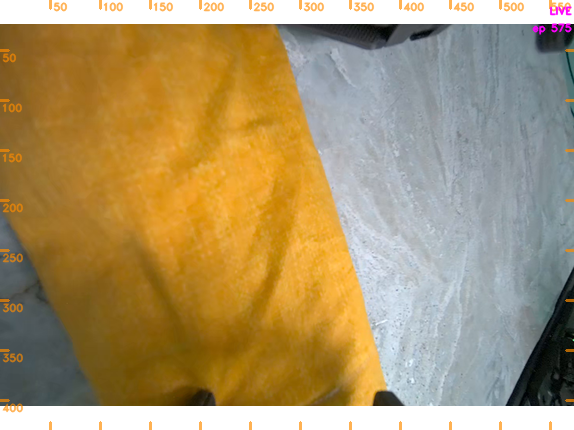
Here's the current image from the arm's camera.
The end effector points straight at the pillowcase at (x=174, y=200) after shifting 4.3 cm left and 6.1 cm up.
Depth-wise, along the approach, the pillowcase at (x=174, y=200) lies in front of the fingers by 2.8 cm.
